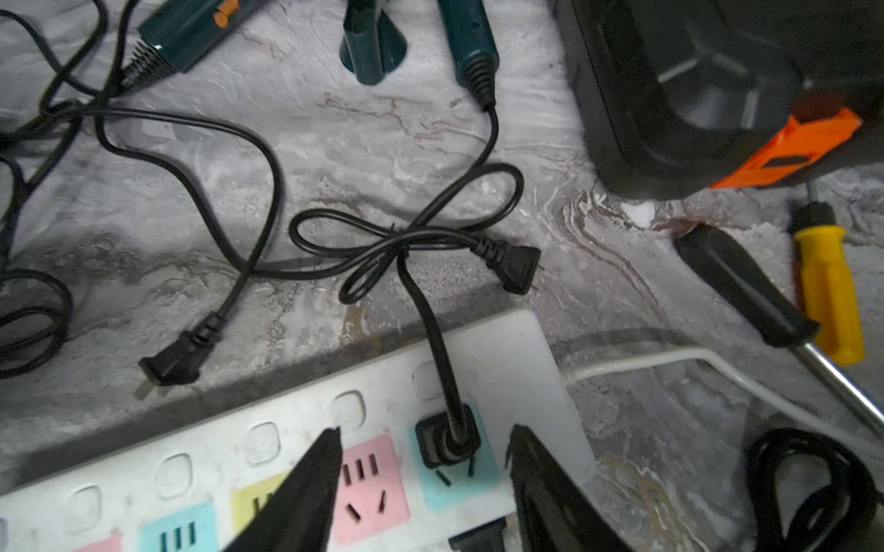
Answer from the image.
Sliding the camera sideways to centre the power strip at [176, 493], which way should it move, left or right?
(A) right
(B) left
(B)
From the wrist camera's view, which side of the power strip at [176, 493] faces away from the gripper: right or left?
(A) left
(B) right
(A)
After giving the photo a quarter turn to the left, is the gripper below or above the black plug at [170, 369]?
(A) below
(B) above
(B)
